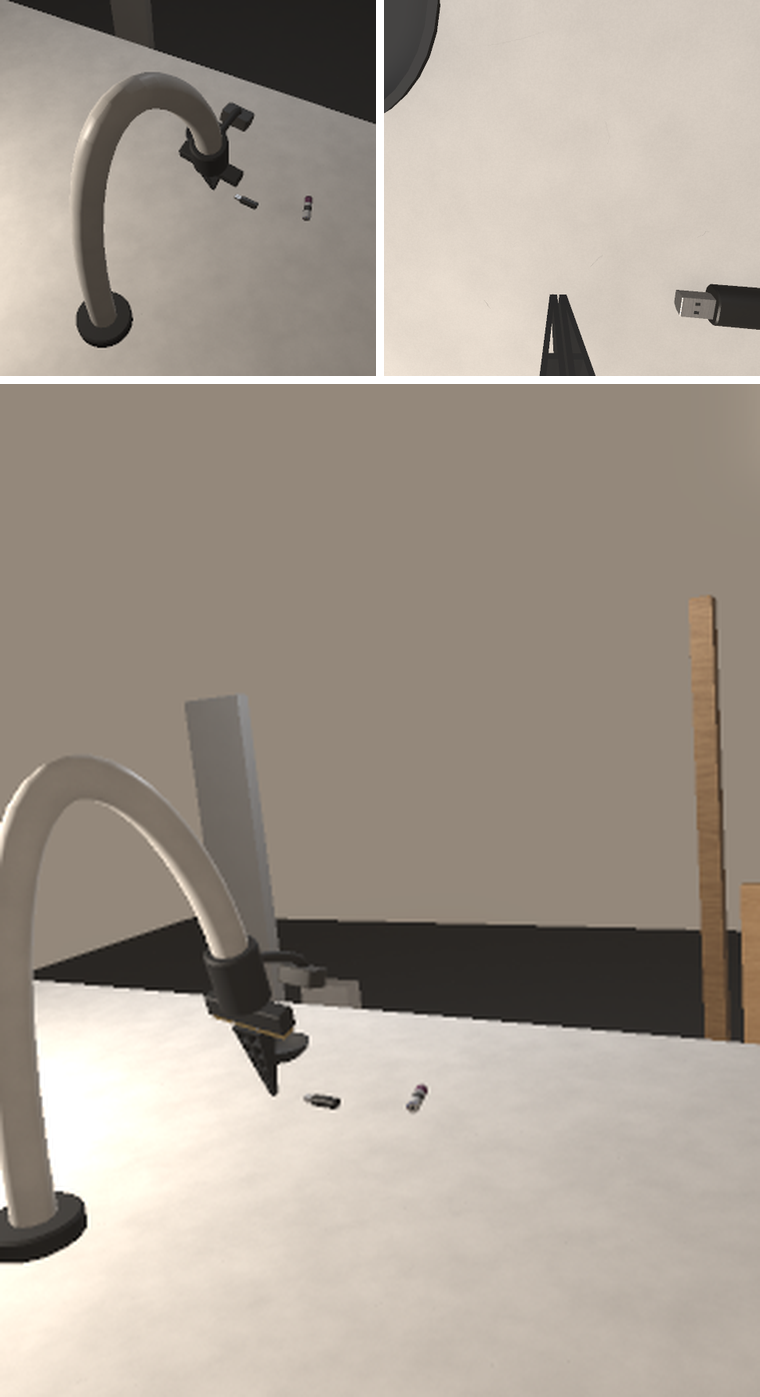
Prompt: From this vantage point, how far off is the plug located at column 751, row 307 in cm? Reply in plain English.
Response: Somewhere near 12.2 cm.

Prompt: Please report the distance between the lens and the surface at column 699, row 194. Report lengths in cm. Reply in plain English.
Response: About 12.5 cm from the camera.

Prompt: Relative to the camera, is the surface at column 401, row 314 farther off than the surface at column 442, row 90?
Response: yep

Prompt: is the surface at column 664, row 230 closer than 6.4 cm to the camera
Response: nope

